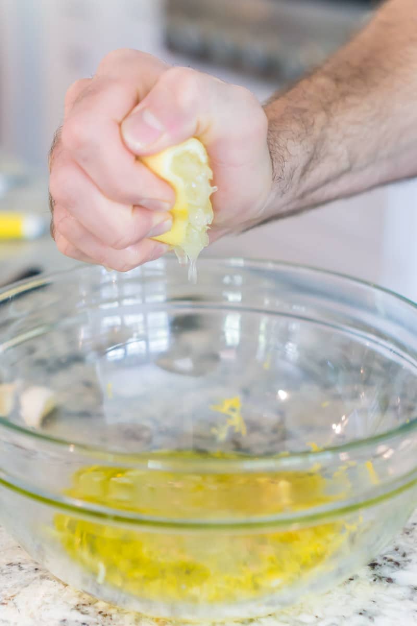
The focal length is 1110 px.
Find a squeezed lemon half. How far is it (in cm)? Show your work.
Position in the image: (188, 196)
Edge pixels: (182, 144), (192, 265)
Apparent size = √((192 - 182)² + (265 - 144)²) = 121 px
Actual size ≈ 5.6 cm
Depth = focal length × actual size / apparent size = 1110 × 5.6 / 121 = 51.4 cm
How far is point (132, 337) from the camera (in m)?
0.641
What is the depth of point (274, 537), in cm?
46.7
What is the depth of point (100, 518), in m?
0.457
